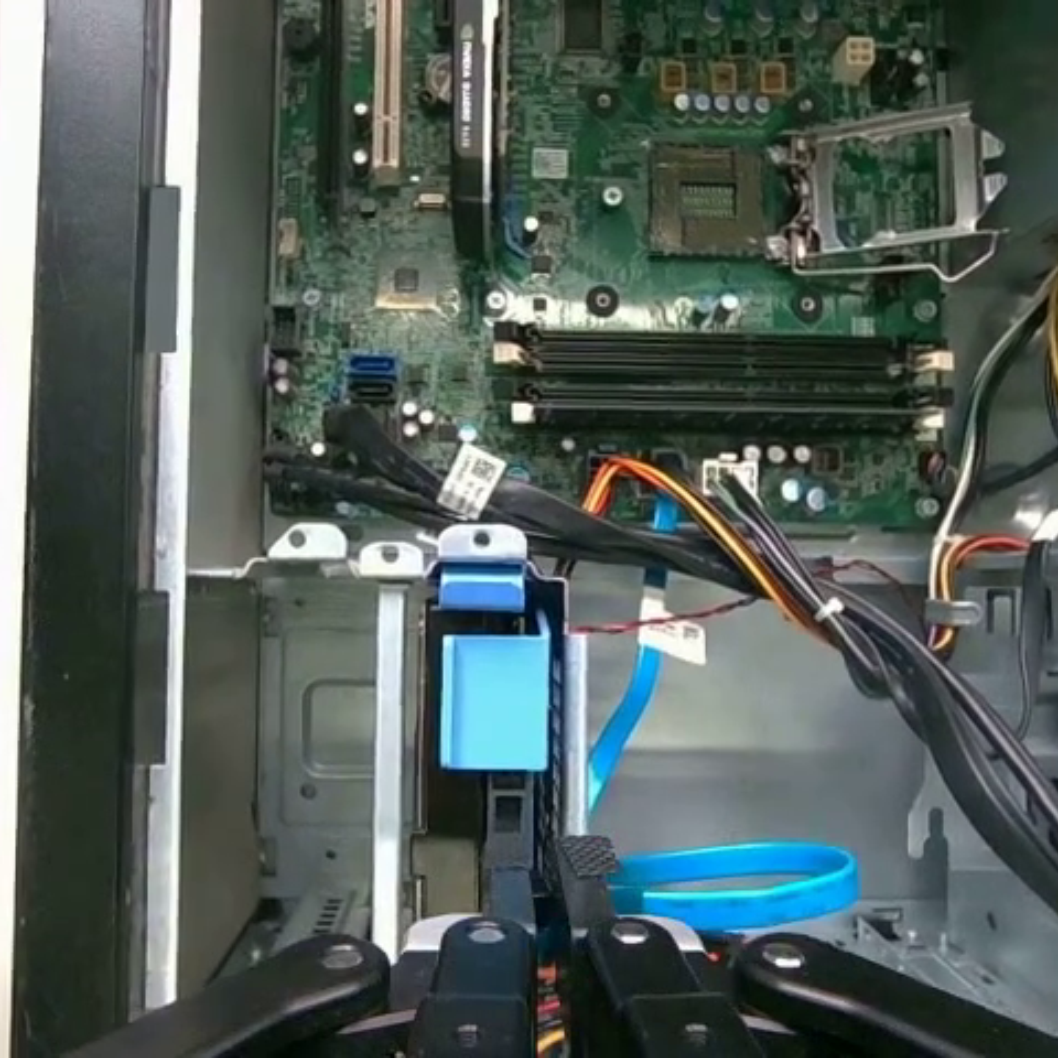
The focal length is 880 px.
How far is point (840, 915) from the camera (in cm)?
32.2
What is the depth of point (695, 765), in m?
0.328
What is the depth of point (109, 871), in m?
0.153
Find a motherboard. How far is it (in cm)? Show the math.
Position in the image: (547, 254)
Edge pixels: (274, 265), (931, 265)
Size in the image = 931 - 274 = 657 px
True size ≈ 23.1 cm
Depth = focal length · true size / size in the image = 880 · 23.1 / 657 = 30.9 cm
